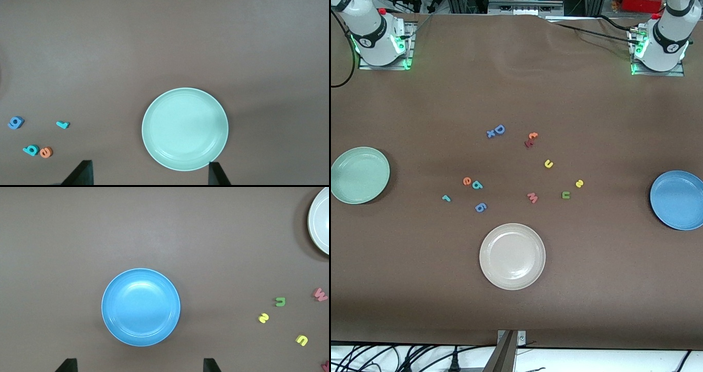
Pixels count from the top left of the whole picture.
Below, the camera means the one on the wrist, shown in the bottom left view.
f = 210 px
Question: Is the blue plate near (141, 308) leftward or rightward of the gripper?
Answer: Left.

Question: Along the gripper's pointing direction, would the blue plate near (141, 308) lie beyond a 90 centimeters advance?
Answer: No.

